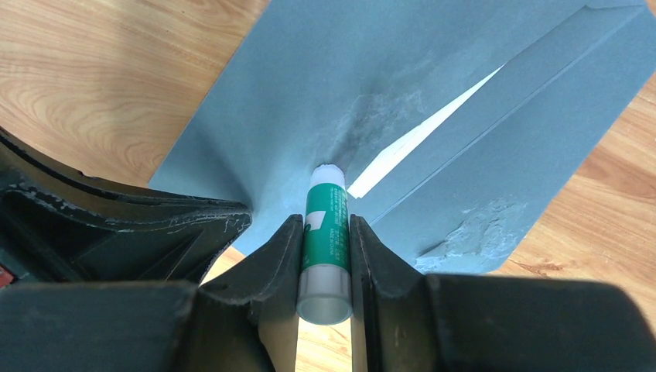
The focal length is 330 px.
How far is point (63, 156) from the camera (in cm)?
19.4
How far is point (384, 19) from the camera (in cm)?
13.7
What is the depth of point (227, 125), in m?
0.169
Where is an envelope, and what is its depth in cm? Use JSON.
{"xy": [347, 69], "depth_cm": 14.8}
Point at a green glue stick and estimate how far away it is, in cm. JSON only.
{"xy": [324, 308], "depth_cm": 10.8}
